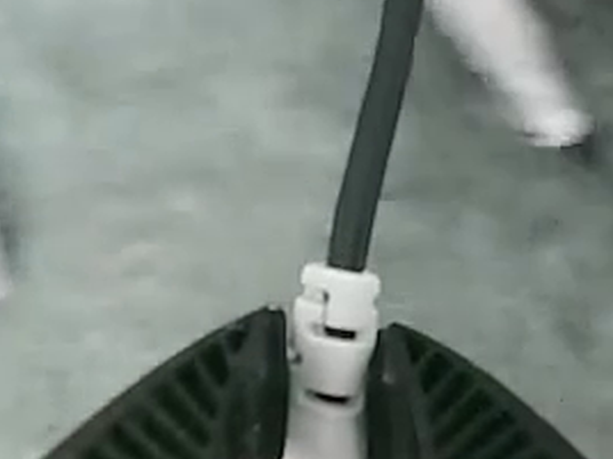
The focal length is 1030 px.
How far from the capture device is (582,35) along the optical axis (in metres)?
0.176

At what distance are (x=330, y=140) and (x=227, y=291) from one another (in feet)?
0.112

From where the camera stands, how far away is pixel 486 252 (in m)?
0.184

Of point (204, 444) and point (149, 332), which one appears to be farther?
point (149, 332)

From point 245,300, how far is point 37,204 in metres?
0.042

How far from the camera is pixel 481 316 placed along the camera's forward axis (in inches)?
7.33

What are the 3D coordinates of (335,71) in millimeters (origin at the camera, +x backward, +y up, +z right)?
(-184, 28, 5)

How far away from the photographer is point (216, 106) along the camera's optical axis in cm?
18.8

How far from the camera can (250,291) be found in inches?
7.58

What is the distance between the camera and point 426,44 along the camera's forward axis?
0.180m

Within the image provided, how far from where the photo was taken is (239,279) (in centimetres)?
19.2

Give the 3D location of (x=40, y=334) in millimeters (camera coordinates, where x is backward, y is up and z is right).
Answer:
(-200, -20, -50)

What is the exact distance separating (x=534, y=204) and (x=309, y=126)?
43 millimetres

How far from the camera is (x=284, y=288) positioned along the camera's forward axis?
19.1 centimetres

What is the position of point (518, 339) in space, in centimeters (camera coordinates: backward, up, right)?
(-18.6, -2.0, 3.8)

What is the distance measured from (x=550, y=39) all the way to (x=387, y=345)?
3.01 inches

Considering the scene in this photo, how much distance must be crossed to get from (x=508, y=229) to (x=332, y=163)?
3.4 centimetres

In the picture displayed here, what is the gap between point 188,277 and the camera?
19.4 cm

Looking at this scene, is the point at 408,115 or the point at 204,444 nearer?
the point at 204,444
